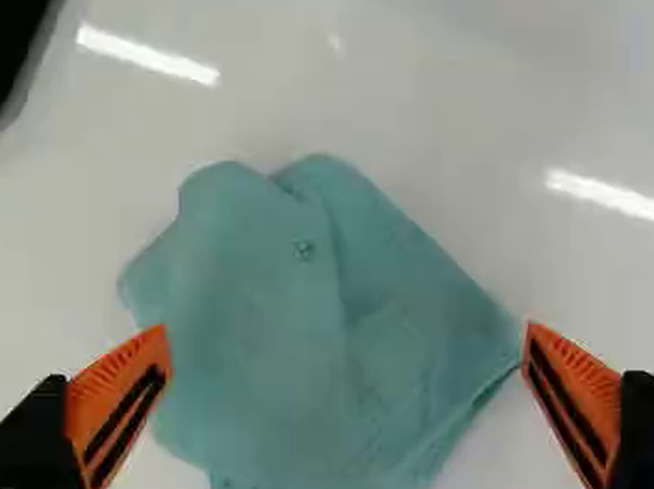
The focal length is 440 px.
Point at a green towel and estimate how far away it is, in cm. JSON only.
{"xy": [338, 351], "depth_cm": 23.7}
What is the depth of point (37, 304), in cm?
27.0
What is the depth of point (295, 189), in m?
0.27
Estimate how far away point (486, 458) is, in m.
0.27
